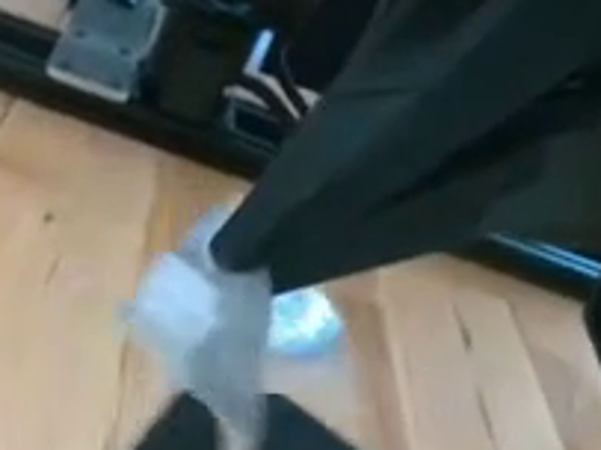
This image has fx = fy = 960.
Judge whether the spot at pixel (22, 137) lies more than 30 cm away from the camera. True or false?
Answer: true
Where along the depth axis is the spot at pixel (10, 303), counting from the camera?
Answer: Approximately 39.4 cm.
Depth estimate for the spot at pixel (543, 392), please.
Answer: It's about 52.3 cm away.
